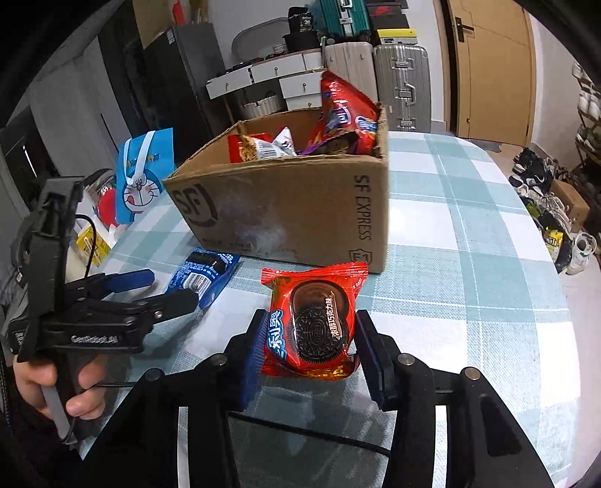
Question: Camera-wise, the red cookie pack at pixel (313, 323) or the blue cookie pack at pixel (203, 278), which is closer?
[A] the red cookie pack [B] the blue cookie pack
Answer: A

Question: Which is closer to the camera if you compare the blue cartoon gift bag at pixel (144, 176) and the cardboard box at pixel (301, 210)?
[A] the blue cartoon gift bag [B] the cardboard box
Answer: B

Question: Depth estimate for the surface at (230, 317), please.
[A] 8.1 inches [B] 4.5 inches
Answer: A

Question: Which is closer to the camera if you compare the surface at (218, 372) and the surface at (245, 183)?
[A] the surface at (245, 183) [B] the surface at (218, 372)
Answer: B

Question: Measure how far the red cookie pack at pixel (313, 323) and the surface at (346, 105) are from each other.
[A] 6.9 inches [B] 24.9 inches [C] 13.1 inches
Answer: A

